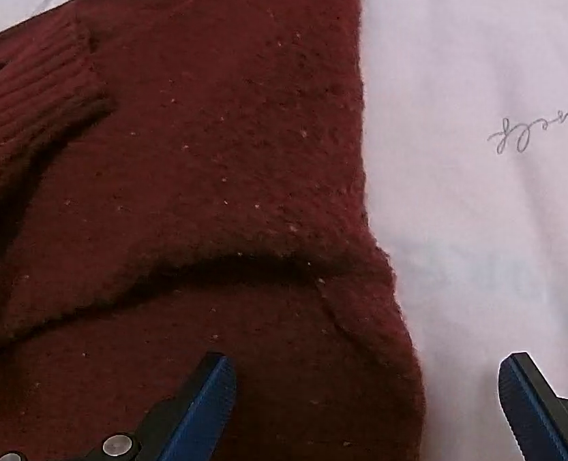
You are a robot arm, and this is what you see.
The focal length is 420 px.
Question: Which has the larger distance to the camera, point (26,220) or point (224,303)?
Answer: point (26,220)

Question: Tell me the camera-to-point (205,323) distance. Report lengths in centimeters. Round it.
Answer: 14

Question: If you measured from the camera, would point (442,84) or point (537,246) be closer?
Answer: point (537,246)

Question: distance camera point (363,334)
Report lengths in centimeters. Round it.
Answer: 13

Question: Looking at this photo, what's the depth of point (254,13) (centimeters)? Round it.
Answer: 17

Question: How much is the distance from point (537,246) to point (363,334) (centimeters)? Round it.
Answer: 7

